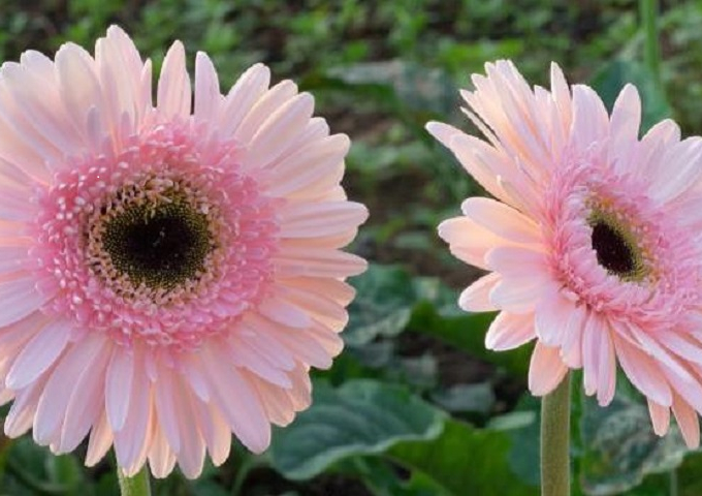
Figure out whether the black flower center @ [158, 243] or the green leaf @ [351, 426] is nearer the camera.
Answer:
black flower center
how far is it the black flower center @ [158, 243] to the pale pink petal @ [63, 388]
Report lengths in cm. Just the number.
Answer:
5.4
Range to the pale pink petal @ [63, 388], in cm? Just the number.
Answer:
52.4
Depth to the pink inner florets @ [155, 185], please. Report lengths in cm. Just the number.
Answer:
55.0
